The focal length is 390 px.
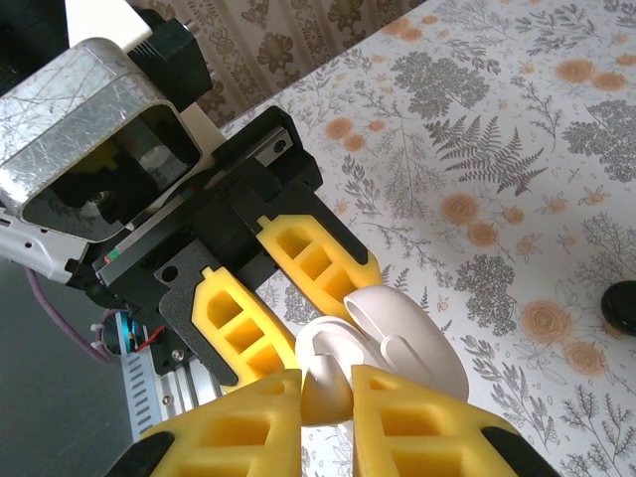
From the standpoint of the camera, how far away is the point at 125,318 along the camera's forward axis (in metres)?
0.518

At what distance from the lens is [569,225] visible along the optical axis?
1.292ft

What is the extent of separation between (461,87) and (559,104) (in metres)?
0.122

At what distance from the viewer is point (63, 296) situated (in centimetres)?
58.3

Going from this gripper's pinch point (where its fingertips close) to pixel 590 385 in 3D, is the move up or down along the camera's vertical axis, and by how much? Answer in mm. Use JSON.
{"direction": "down", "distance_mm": 89}

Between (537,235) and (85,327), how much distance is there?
58.5 cm

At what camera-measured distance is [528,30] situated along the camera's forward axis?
1.751ft

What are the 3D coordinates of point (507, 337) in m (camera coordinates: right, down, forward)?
(0.176, 0.094, 0.364)

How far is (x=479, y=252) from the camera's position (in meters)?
0.410

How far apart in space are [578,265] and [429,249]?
14.2 centimetres

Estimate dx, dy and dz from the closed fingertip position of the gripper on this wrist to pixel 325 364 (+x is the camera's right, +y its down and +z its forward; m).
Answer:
(0.000, -0.005, 0.001)

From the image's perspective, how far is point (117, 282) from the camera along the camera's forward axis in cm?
13.9

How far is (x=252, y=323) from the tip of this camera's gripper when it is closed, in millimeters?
44

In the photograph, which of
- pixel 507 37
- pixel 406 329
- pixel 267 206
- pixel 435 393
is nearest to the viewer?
pixel 435 393

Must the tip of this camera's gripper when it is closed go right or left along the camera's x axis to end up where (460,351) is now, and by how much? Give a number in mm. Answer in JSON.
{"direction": "right", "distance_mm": 133}

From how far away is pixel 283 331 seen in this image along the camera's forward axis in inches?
5.11

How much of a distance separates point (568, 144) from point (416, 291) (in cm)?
24.3

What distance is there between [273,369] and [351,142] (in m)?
0.452

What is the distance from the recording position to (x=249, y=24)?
61.9cm

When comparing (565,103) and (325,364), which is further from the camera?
(565,103)

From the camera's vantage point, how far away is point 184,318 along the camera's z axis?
130 millimetres

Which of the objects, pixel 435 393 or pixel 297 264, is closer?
pixel 435 393

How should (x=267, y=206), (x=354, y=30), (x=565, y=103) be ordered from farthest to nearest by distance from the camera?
1. (x=354, y=30)
2. (x=565, y=103)
3. (x=267, y=206)

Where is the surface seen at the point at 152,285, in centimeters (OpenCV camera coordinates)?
(-6.4, 1.8, 14.6)

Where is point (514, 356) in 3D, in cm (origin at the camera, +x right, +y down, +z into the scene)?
(17.8, 10.9, 35.5)

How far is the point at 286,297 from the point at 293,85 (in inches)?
14.52

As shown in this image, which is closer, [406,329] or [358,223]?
[406,329]
